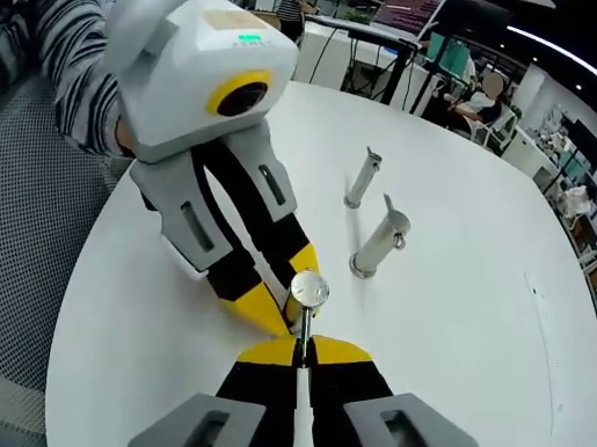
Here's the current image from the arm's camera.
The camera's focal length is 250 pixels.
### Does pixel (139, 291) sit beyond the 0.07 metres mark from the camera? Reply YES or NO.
YES

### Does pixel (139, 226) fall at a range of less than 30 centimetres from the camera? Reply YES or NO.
YES

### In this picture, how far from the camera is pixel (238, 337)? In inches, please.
5.9 inches

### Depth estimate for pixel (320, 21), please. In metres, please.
0.413 metres

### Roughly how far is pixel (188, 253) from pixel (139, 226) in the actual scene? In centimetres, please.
11.7 centimetres

